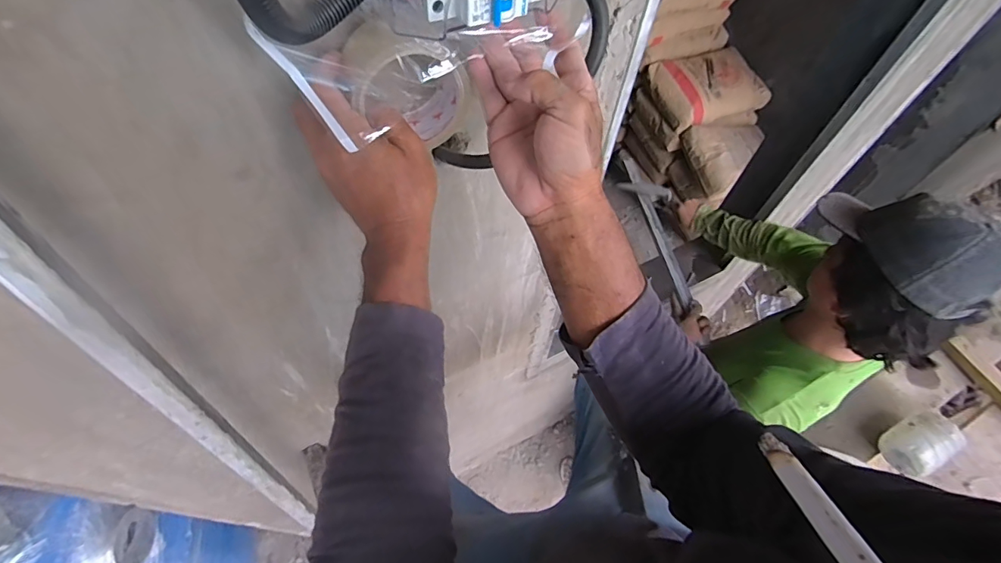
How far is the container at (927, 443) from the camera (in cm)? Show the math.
Opposite edges: (891, 466), (950, 421)
True size ≈ 14.1 cm
Size in the image = √((950 − 891)² + (466 − 421)²) = 74 px
Focal length ≈ 460 px
Distance = focal length × true size ÷ size in the image = 460 × 14.1 ÷ 74 = 87.6 cm
